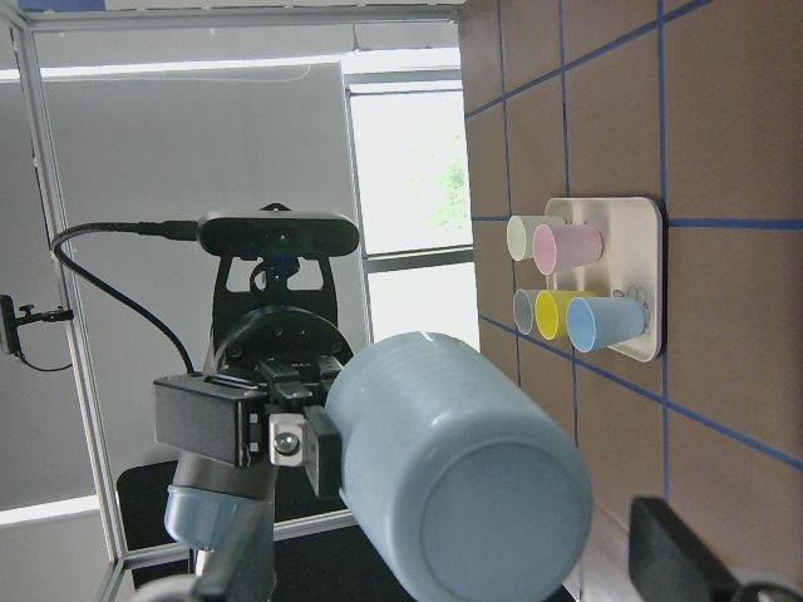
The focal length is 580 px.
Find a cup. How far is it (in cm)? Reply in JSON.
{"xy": [561, 245], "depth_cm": 84.8}
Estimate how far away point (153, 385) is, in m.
0.24
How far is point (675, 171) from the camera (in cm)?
70.3
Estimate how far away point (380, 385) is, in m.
0.19
